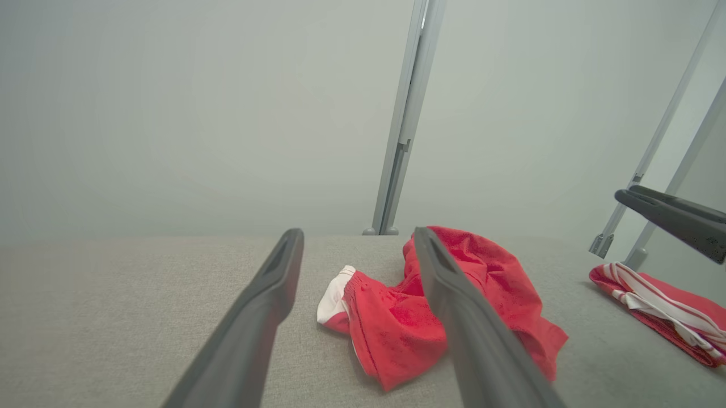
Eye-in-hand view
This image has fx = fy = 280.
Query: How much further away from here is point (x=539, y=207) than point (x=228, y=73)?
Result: 43.0 cm
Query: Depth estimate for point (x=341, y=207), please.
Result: 75.4 cm
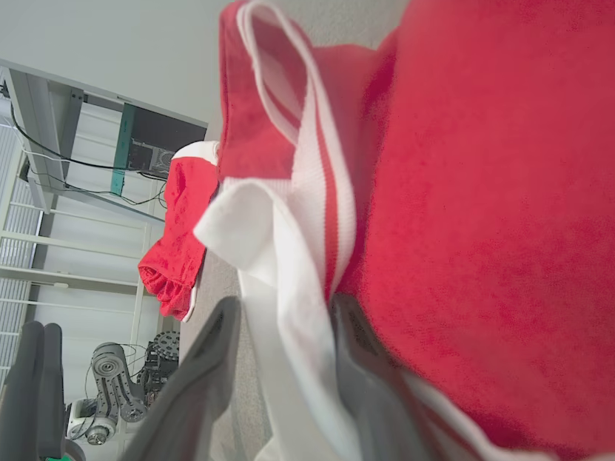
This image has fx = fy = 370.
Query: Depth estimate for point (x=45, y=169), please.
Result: 125.6 cm
